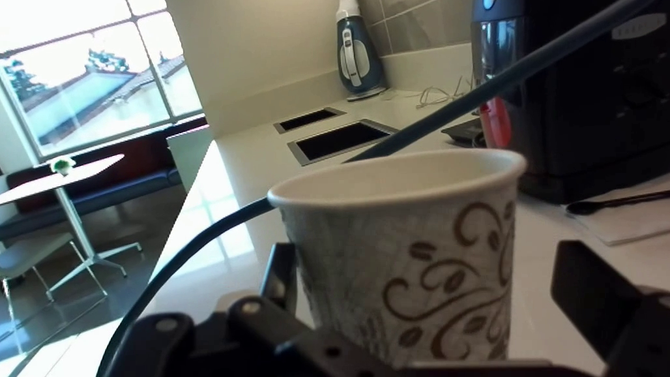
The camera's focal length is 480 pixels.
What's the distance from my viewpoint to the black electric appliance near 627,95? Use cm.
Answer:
Looks like 34.6 cm.
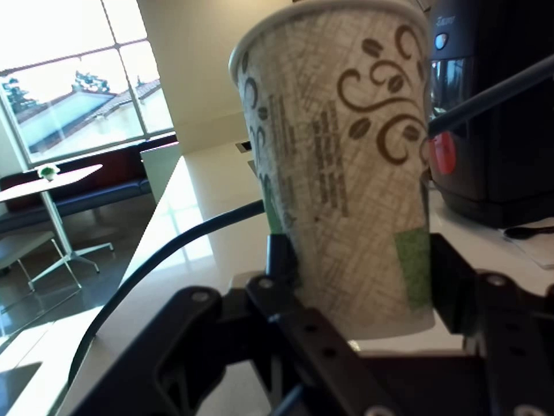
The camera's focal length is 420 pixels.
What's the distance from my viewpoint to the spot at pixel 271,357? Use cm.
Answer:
Looks like 10.6 cm.
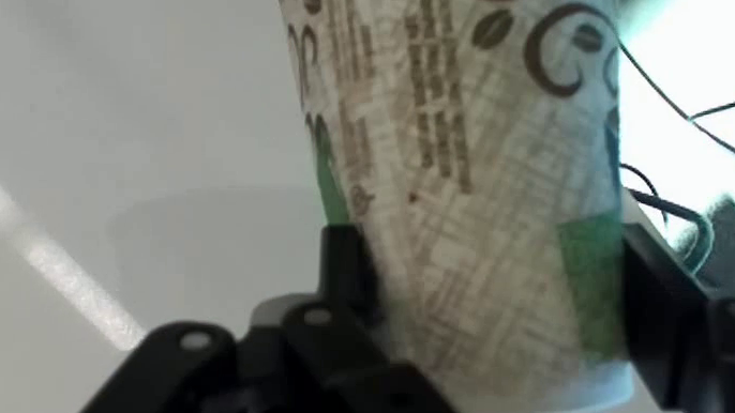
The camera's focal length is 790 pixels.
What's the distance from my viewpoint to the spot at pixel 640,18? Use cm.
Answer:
Looks like 121.5 cm.
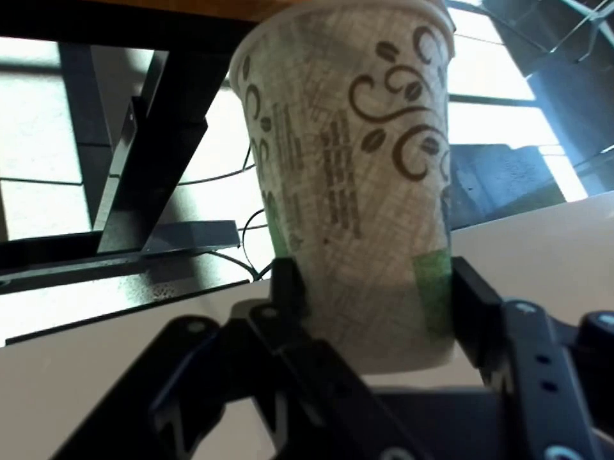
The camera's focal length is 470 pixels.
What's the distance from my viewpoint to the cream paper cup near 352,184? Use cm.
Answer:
Looks like 13.4 cm.
